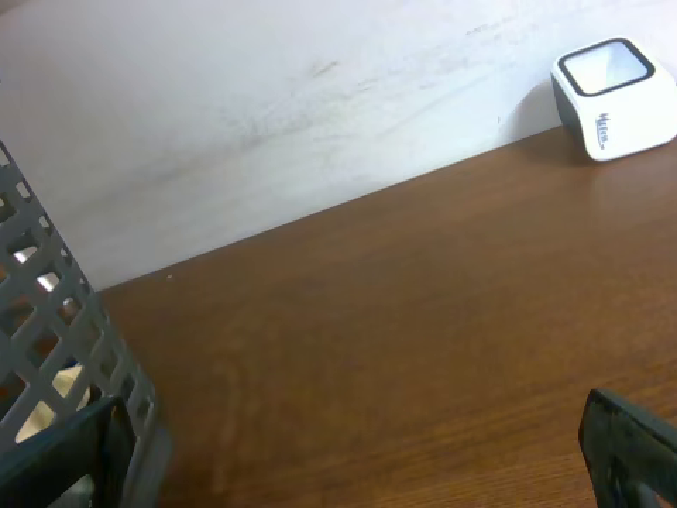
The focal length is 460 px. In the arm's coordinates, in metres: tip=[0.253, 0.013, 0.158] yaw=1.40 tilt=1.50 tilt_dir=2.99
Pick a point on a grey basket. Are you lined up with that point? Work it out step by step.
Grey basket: pixel (9, 322)
Going straight down, the gripper lands: below the image
Gap right in the image ≈ -0.196 m
Gap up in the image ≈ 0.121 m
Image right, in the arm's axes = (cos(yaw), sin(yaw)) = (cos(1.40), sin(1.40)) = (0.170, 0.985)
Image up, in the arm's axes = (-sin(yaw), cos(yaw)) = (-0.985, 0.170)
Move = gap right · image right + gap up · image up = -0.196 · (0.170, 0.985) + 0.121 · (-0.985, 0.170) = (-0.153, -0.172) m
Target = tip + move = (0.253, 0.013) + (-0.153, -0.172) = (0.100, -0.159) m
Length of the move = √((-0.153)² + (-0.172)²) = 0.230 m
Lined up (within 0.02 m)? 0.230 ≥ 0.02, so no
